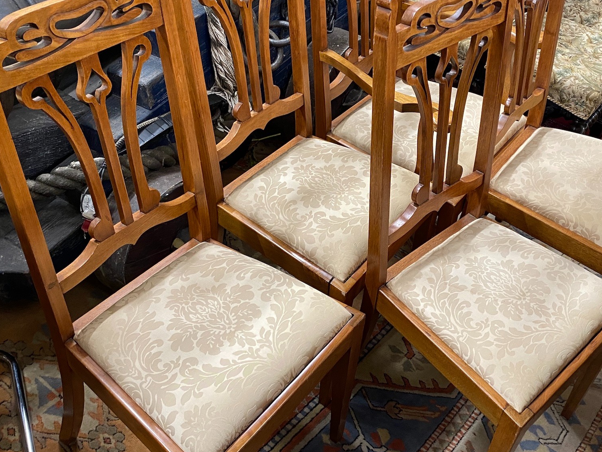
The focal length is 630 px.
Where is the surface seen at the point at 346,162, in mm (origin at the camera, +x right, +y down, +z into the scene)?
(107, -148, 1453)

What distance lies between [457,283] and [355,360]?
262 mm

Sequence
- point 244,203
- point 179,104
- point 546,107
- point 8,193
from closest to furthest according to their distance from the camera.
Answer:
point 8,193 → point 179,104 → point 244,203 → point 546,107

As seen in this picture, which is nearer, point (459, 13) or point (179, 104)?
point (459, 13)

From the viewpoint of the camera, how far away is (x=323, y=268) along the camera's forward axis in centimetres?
129

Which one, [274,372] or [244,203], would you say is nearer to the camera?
[274,372]

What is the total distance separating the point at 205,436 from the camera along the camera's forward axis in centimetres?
101

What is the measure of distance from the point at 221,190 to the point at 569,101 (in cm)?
121

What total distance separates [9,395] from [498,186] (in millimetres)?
1240

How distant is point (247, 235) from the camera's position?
1.39 m

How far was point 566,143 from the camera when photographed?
147cm

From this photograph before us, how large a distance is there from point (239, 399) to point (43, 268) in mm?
392

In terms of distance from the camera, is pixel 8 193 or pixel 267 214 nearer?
pixel 8 193

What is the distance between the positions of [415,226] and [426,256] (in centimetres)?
7

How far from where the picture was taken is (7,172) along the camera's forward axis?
98cm

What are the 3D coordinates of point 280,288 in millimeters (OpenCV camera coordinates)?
(-37, 117, 1197)

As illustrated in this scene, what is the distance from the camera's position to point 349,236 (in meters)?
1.30

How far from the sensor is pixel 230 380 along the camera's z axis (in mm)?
1056

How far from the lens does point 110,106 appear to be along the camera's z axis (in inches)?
70.2

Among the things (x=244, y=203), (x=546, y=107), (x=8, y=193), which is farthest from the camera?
(x=546, y=107)

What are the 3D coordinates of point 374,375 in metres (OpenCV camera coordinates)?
(0.18, 0.37, 1.57)

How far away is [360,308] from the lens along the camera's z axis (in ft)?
5.53

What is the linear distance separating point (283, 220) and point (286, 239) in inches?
1.6
